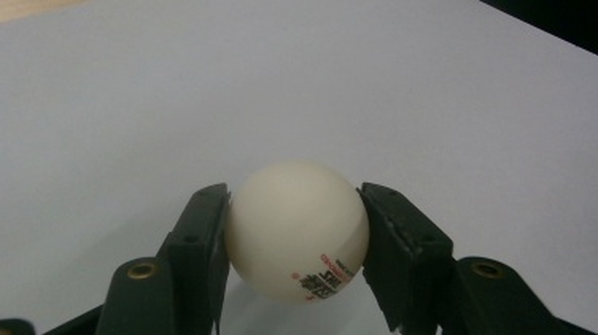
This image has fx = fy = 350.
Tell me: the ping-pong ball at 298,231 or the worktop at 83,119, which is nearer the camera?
the ping-pong ball
